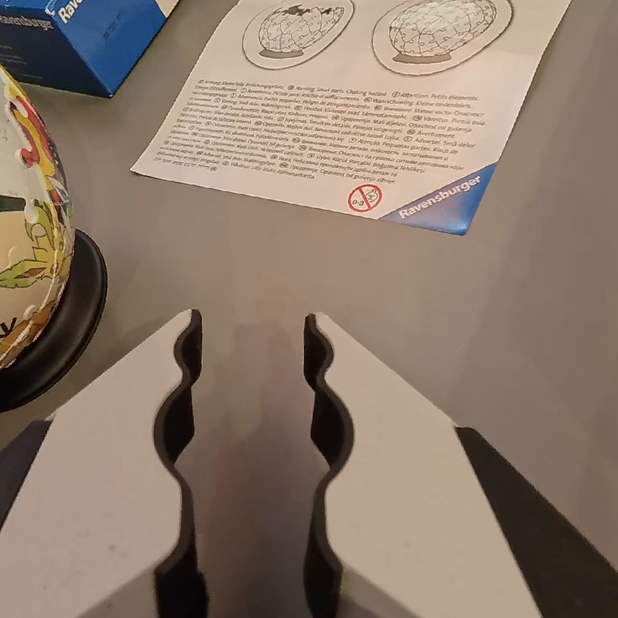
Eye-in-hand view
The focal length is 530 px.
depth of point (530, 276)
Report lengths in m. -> Roughly 0.169 meters
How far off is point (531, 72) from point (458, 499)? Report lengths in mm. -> Roughly 175 millimeters
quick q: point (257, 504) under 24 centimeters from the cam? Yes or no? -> Yes
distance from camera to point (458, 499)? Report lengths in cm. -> Roughly 8.0 centimeters
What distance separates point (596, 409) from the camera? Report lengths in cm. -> Roughly 14.6 centimeters
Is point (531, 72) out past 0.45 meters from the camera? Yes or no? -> No
